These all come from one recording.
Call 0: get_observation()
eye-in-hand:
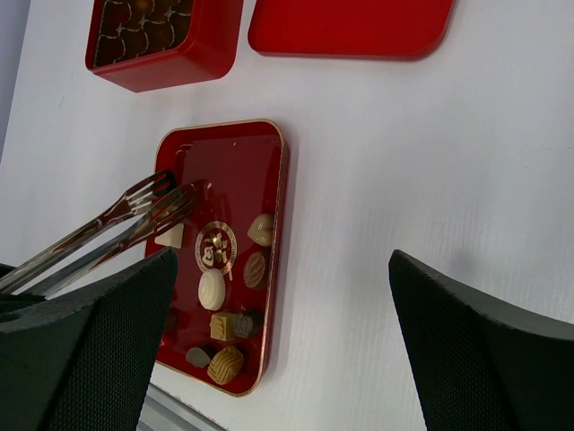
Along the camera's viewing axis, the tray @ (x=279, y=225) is 11.8 inches out.
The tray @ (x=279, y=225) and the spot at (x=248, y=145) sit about 3.5 inches from each other.
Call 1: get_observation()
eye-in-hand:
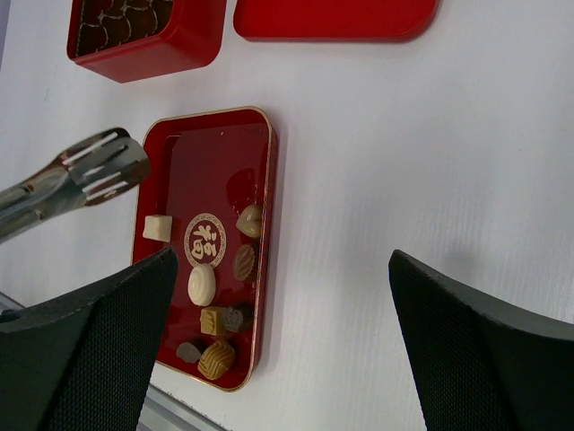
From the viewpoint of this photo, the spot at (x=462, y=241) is 8.8 inches away.
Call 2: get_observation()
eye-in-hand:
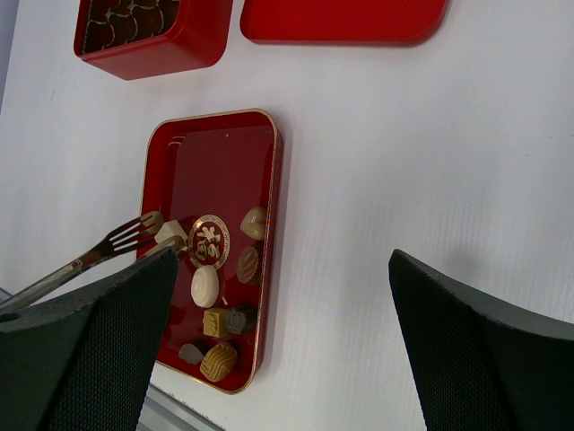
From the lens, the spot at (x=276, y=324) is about 11.4 inches away.
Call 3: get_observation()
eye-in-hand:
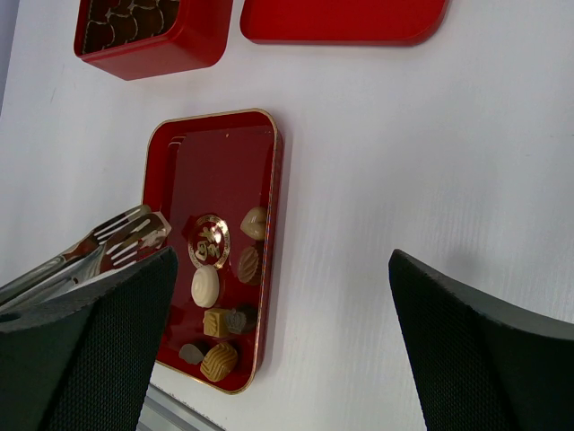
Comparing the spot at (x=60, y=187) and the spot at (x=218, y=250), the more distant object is the spot at (x=60, y=187).
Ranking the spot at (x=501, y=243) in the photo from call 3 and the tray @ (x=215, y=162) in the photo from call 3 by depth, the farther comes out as the tray @ (x=215, y=162) in the photo from call 3.
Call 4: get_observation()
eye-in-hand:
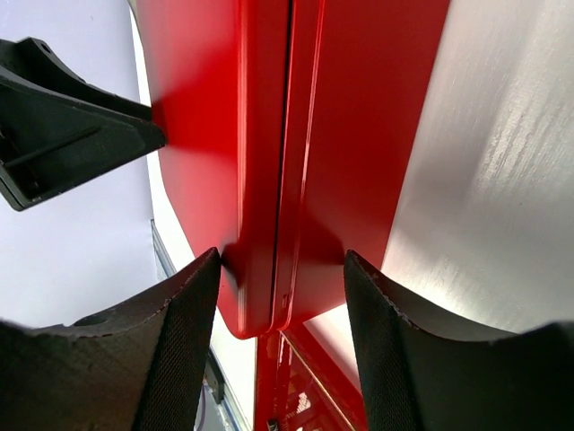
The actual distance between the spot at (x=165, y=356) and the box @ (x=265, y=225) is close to 2.1 inches.
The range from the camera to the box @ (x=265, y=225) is 4.7 inches.
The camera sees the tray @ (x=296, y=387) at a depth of 11.1 inches.
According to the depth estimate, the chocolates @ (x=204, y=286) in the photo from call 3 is 12.5 inches from the camera.
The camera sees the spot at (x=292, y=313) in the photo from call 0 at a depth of 11.6 inches.
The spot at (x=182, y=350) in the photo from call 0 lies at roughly 13.9 inches from the camera.
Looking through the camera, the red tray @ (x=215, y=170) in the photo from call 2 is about 13.3 inches away.
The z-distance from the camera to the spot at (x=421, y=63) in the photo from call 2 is 9.7 inches.
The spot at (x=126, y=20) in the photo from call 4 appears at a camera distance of 21.8 inches.
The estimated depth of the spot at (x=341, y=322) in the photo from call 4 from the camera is 8.3 inches.
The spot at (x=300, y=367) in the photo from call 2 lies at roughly 10.8 inches from the camera.
